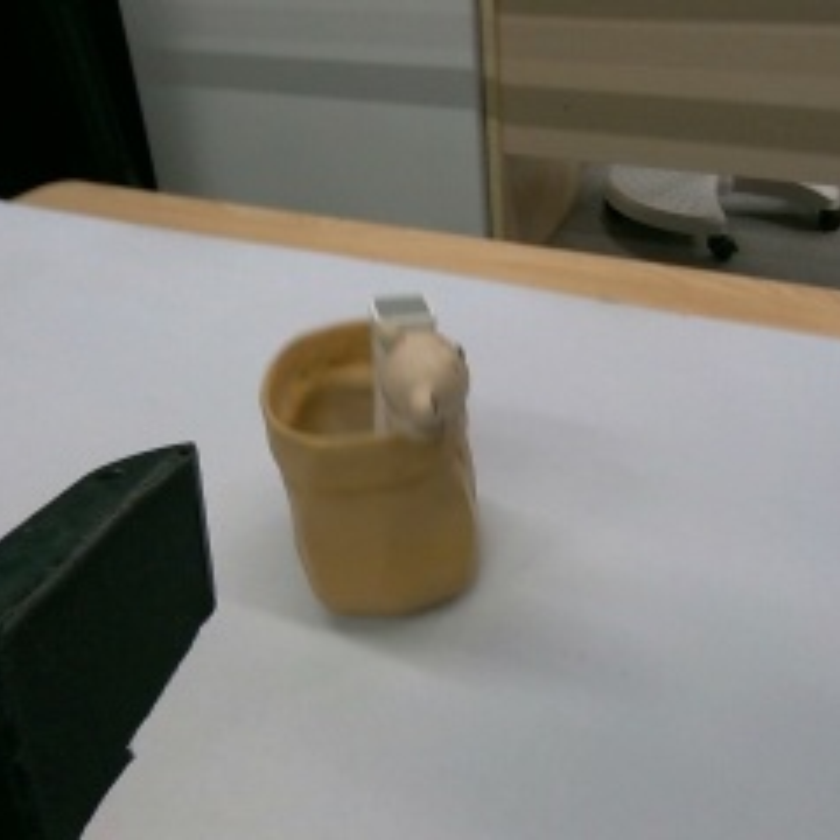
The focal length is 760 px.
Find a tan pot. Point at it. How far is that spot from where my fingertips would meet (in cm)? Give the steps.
Where the fingertips would meet: at (552, 463), depth ~ 11.2 cm
Tan pot: at (383, 498), depth ~ 23.6 cm
Forward = object depth - fingertip depth = 23.6 - 11.2 = 12.4 cm
Right of the fingertips ~ -4.3 cm
Down from the fingertips ~ 1.8 cm
Total distance = sqrt(forward**2 + right**2 + down**2) = sqrt(12.4**2 + (-4.3)**2 + 1.8**2) = 13.2 cm
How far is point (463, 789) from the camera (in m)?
0.218
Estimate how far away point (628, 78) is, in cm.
134.6
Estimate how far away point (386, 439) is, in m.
0.225
